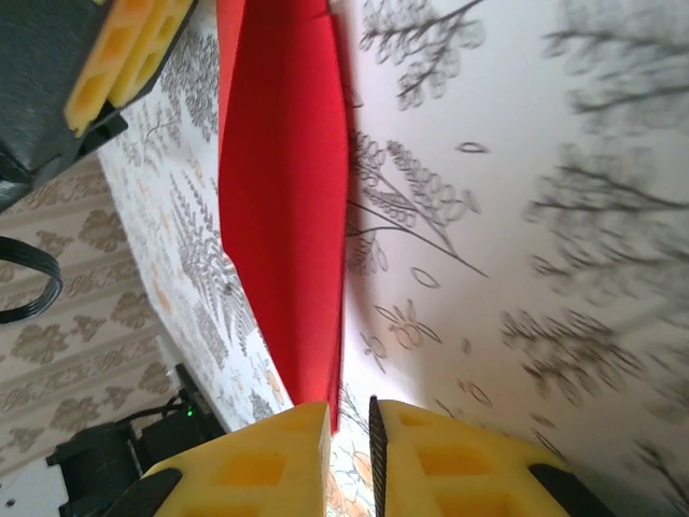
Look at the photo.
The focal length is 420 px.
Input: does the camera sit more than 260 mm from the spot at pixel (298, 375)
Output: No.
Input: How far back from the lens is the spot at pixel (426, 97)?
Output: About 65 mm.
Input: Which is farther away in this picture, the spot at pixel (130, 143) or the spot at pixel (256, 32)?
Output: The spot at pixel (130, 143).
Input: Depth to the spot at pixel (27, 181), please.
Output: About 87 mm.
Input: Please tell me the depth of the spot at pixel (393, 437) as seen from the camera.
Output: About 71 mm.
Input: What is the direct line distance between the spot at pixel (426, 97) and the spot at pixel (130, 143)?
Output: About 297 mm.
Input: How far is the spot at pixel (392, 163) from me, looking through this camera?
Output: About 76 mm.
